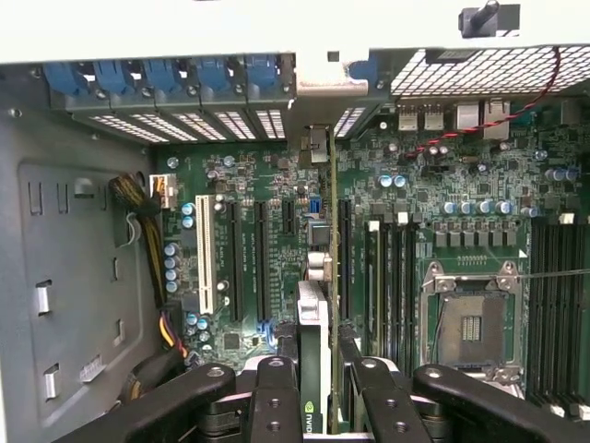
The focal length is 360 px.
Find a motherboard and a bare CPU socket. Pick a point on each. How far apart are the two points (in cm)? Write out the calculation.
Motherboard: pixel (461, 240), depth ≈ 26.7 cm
Bare CPU socket: pixel (470, 324), depth ≈ 27.3 cm
Gap in the image plane ≈ 6.5 cm
Depth gap = 27.3 − 26.7 = 0.6 cm
Distance = √(gap in the image plane² + depth gap²) = √(6.5² + 0.6²) = 6.5 cm
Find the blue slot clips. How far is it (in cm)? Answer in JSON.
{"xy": [167, 78], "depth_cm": 14.7}
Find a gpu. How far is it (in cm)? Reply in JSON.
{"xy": [315, 324], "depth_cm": 13.2}
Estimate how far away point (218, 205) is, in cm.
26.1
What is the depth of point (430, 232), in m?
0.27
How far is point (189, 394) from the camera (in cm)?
8.9
